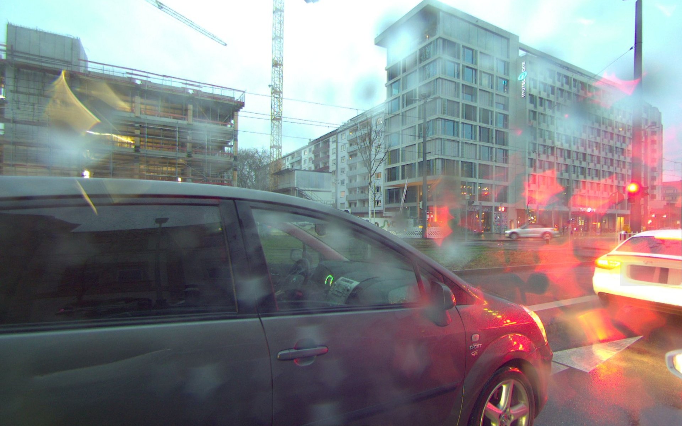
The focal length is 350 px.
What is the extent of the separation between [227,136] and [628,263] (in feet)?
156

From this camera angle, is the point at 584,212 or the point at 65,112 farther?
the point at 584,212

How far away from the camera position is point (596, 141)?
75740 millimetres

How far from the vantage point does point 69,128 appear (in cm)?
3606

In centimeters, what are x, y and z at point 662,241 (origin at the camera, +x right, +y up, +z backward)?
(460, -37, -505)

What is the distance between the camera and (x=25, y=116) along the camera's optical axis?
34.3m

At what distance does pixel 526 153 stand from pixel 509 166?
348 cm

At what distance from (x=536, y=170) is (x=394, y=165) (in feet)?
86.4

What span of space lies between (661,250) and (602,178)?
89877 mm

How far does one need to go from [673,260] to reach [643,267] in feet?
1.17

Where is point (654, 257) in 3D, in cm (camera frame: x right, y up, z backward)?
(450, -58, -506)

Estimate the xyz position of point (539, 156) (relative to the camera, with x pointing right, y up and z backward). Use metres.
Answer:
(36.63, 10.55, -65.36)

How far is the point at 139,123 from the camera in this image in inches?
1611

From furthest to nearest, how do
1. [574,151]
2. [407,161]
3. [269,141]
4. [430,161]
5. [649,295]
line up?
[574,151] → [269,141] → [407,161] → [430,161] → [649,295]

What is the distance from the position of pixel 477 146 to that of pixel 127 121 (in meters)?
51.9

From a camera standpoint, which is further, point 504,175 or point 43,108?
point 504,175

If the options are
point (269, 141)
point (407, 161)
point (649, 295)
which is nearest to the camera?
point (649, 295)

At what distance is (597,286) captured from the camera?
5.59m

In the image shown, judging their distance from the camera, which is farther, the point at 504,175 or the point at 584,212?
the point at 584,212

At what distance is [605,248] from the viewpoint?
5618 mm

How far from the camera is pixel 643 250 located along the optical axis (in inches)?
206

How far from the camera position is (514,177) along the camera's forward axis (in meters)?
64.4

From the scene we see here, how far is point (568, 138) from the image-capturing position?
7018 centimetres
